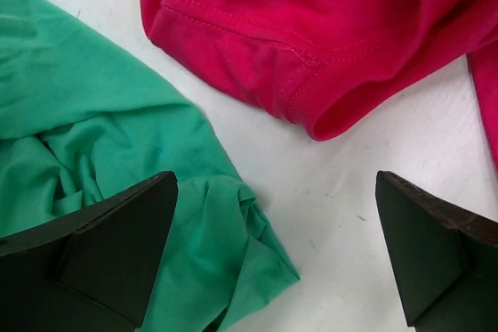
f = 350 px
how much further forward from the gripper tips to the green cloth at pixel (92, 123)
(A) 10.5 centimeters (B) 6.7 centimeters (C) 16.5 centimeters (D) 4.3 centimeters
B
